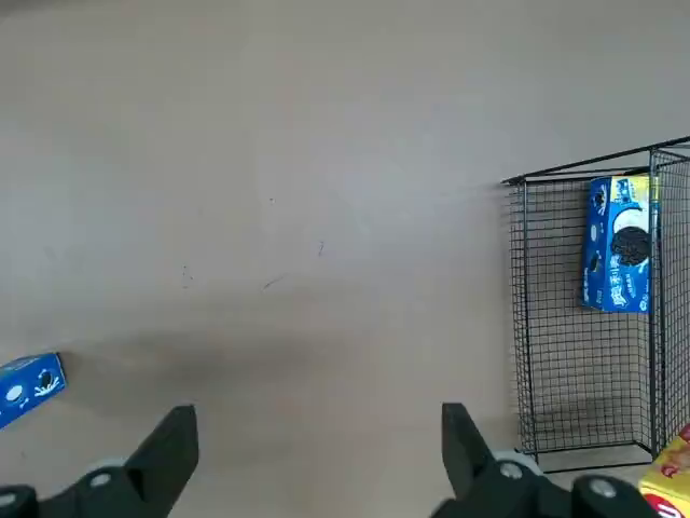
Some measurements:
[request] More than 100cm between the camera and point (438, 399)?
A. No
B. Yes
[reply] A
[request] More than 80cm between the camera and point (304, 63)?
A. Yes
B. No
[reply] B
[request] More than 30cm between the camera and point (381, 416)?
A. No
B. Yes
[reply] B
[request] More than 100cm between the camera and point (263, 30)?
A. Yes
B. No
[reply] B
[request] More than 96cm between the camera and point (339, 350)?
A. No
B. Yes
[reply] A
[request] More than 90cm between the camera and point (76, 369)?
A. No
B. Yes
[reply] A
